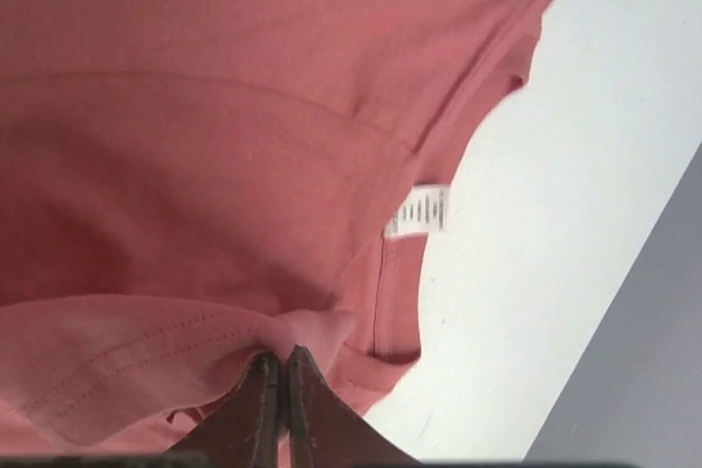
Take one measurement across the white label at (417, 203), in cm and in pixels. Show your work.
Real span: about 2.5 cm
Endpoints: (417, 186), (417, 234)
Span in pixels = 234 - 186 = 48 px
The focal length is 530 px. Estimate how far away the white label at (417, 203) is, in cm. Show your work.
Depth = focal length * real span / span in pixels = 530 * 2.5 / 48 = 27.6 cm
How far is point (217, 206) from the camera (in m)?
0.235
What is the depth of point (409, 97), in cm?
24.0
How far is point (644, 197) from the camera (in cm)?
37.9
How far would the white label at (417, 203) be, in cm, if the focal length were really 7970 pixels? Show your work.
Depth = focal length * real span / span in pixels = 7970 * 2.5 / 48 = 415.1 cm
